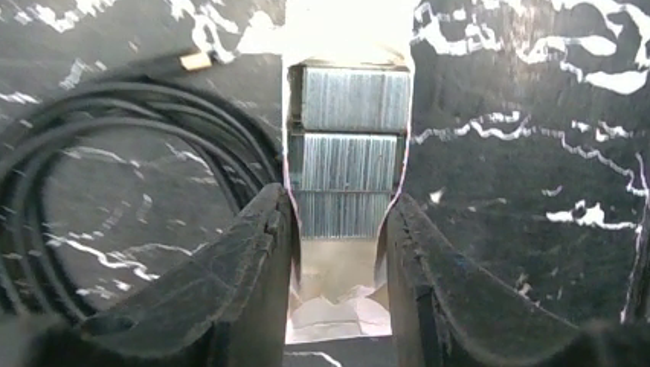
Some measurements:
> Please report the distance between the lens and the spot at (479,118). Use inches.
11.7 inches
> Looking at this photo, is the spot at (104,331) or the spot at (130,72) farther from where the picture was taken?
The spot at (130,72)
> Tell me the distance from the camera to the spot at (17,361). Use inches.
1.3 inches
